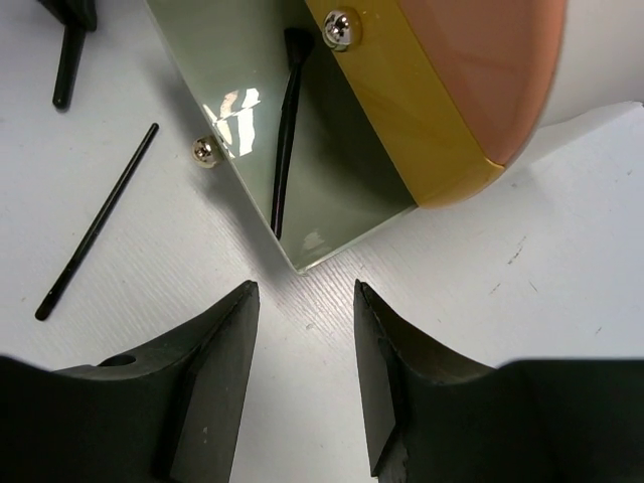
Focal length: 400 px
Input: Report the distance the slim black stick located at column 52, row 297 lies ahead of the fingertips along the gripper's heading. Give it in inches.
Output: Roughly 3.0 inches.
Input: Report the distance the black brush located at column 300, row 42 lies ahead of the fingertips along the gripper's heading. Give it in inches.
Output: Roughly 9.7 inches.
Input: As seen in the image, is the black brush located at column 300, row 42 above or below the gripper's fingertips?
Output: The black brush located at column 300, row 42 appears above the gripper's fingertips in the image.
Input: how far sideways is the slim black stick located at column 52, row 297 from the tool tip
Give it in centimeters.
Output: Roughly 19.9 centimeters left.
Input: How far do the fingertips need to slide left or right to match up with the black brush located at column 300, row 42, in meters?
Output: Approximately 0.013 meters left.
